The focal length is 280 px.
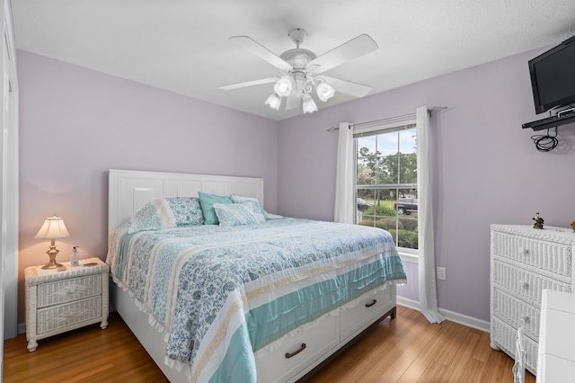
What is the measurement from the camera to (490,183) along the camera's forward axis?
254 centimetres

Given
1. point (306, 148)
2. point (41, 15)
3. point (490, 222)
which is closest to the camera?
point (41, 15)

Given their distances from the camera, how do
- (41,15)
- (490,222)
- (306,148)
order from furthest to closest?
1. (306,148)
2. (490,222)
3. (41,15)

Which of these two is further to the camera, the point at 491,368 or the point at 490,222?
the point at 490,222

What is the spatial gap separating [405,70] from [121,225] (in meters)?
3.27

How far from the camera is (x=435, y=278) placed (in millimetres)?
2836

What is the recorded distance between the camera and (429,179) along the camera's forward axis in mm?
2812

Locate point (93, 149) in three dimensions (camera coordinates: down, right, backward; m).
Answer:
(-0.42, -1.94, -2.76)

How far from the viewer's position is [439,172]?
9.30 ft

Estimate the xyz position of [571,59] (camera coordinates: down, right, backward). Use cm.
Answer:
(-88, 191, -185)

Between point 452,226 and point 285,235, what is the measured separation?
5.74 ft

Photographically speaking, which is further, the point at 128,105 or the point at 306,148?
the point at 306,148

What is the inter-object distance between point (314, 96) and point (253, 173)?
4.80 feet

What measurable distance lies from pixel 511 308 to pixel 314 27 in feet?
8.33

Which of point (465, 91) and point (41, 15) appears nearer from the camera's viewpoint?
point (41, 15)

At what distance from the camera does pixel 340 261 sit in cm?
199

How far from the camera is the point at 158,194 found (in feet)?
10.3

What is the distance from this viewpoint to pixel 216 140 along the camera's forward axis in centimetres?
378

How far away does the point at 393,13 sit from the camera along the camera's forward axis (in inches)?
74.0

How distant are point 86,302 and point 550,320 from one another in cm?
300

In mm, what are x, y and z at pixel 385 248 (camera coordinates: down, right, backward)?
(525, 906, -2537)

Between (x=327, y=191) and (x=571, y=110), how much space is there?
2.48 metres

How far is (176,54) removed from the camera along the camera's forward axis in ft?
8.05
